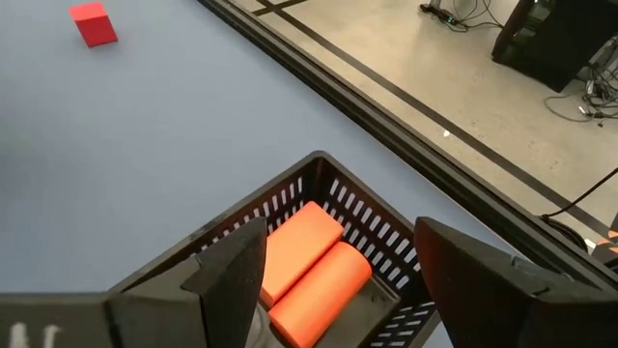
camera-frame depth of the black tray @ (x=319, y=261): 188mm
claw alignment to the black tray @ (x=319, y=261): 5mm left, 59mm down
